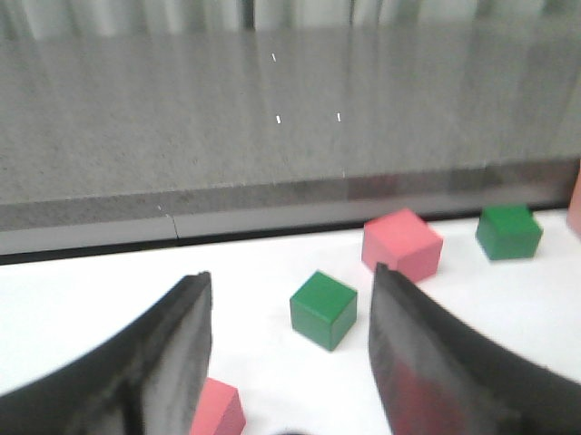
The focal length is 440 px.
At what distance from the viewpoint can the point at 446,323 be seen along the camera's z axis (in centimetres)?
8.9

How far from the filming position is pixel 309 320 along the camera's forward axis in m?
0.429

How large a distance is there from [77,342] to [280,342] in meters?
0.211

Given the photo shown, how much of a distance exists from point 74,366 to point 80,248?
0.552 metres

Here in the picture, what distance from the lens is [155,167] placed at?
0.545 m

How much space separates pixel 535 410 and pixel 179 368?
64mm

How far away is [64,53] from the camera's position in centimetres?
92.3

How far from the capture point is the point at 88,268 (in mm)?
549

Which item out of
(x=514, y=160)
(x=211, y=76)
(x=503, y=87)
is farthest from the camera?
(x=211, y=76)

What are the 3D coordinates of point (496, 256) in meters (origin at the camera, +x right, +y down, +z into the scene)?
(0.236, 0.067, 0.515)

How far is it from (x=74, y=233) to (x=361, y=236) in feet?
1.161

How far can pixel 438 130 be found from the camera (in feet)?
1.925

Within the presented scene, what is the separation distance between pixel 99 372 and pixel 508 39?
1028mm

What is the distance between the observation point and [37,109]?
0.699m

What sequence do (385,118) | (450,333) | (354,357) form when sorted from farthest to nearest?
(385,118) > (354,357) > (450,333)

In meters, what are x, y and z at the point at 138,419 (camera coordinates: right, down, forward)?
(-0.025, 0.036, 0.073)

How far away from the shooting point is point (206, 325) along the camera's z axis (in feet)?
0.359

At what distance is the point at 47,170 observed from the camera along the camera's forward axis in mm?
549

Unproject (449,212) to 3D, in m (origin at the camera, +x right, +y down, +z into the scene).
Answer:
(0.202, 0.019, 0.570)

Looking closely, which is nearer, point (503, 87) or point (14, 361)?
point (14, 361)

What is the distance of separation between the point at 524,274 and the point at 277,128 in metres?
0.353

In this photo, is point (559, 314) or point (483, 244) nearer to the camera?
point (559, 314)
